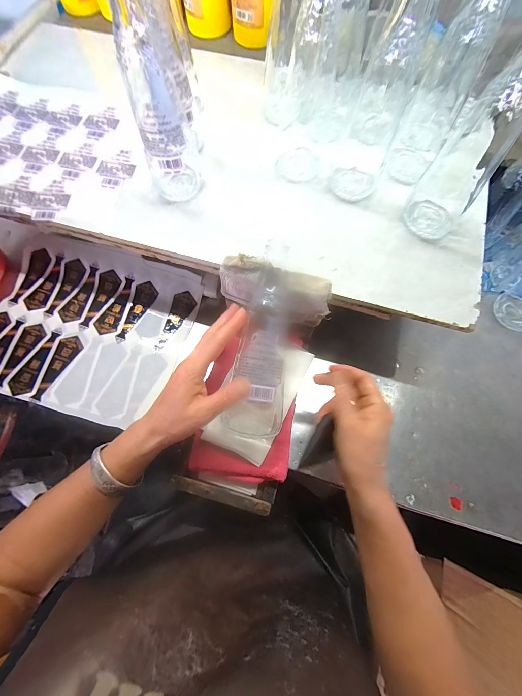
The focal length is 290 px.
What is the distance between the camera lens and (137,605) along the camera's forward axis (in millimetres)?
217

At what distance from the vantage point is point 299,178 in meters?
0.40

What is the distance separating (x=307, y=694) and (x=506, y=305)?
538 mm

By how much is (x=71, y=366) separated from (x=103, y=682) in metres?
0.36

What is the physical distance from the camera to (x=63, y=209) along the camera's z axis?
0.39 m

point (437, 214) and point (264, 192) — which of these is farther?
point (264, 192)

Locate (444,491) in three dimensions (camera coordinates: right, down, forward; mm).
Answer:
(235, 183, 373)

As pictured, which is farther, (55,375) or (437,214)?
(55,375)

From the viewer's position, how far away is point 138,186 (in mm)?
403

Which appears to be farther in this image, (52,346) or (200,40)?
(200,40)

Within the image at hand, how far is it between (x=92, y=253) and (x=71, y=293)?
0.07m

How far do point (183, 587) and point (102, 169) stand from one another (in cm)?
51.1

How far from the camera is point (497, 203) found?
417mm

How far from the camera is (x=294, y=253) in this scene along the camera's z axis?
356 mm

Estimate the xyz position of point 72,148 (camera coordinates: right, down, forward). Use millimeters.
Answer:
(-277, -294, 429)

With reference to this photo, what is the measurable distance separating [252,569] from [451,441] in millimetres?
305

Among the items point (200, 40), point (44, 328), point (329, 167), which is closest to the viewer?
point (329, 167)

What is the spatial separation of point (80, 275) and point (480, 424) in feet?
2.13

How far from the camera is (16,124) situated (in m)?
0.45

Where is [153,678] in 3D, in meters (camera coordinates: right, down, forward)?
(-0.069, 0.211, 0.185)

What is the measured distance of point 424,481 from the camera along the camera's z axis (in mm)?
377

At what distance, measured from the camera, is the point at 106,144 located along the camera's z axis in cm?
43.2

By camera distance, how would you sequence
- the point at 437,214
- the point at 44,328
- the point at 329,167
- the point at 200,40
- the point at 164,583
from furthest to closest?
the point at 200,40 → the point at 44,328 → the point at 329,167 → the point at 437,214 → the point at 164,583
